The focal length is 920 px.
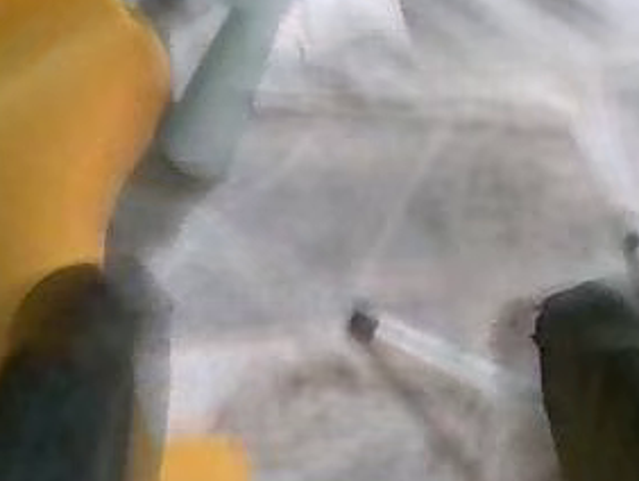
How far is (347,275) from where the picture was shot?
1.01 meters

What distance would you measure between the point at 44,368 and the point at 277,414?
2.750 ft

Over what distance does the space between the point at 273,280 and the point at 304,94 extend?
0.26 metres

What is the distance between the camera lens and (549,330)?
10.5 cm

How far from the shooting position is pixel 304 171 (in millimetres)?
1051

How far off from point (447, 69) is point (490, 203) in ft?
0.66

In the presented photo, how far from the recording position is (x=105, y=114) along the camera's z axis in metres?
0.11

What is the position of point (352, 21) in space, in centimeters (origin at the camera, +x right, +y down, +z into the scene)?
(4.0, -27.8, 120.2)

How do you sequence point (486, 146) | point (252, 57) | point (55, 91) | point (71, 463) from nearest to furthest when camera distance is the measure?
point (71, 463), point (55, 91), point (252, 57), point (486, 146)

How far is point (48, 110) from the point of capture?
4.44 inches

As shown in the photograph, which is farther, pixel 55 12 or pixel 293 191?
pixel 293 191

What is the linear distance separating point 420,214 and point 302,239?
0.558 feet

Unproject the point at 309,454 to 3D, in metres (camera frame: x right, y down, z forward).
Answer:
(-0.011, 0.211, 0.890)

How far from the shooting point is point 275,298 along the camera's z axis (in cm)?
95.7

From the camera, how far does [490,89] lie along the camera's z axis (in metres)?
1.26

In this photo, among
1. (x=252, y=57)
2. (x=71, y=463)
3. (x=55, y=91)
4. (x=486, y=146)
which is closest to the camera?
(x=71, y=463)

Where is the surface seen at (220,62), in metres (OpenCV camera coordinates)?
(-0.095, -0.167, 0.881)

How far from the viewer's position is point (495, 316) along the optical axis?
1.08 m

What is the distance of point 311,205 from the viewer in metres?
1.03

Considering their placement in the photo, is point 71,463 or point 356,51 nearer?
point 71,463

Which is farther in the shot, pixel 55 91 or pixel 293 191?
pixel 293 191

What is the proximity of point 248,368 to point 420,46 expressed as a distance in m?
0.54

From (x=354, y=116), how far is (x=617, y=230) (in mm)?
397
